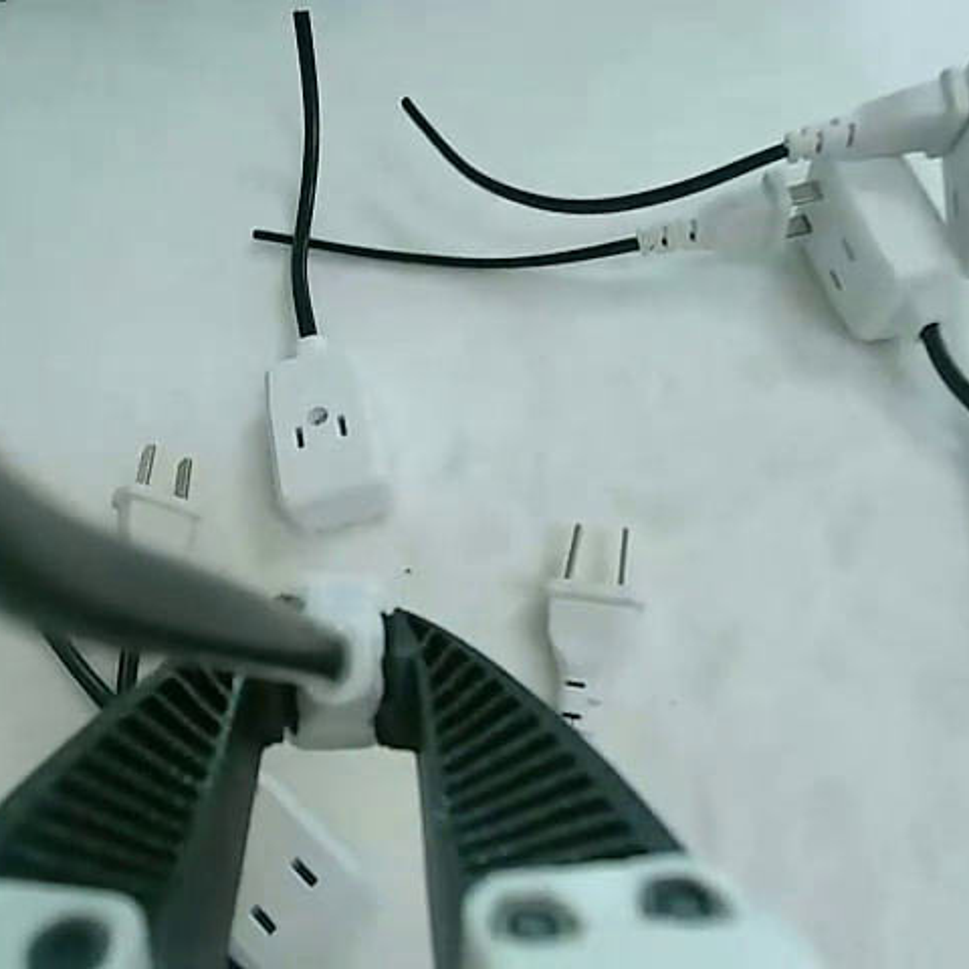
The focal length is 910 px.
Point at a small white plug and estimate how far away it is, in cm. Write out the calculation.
Position in the image: (592, 624)
Opposite edges: (595, 533), (595, 719)
Size in pixels = 719 - 533 = 186 px
Physical size ≈ 4.6 cm
Depth = focal length × physical size / size in pixels = 910 × 4.6 / 186 = 22.5 cm
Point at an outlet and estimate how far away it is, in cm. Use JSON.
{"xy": [305, 903], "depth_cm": 19.1}
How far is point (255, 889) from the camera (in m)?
0.191
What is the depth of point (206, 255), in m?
0.308
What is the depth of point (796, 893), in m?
0.187
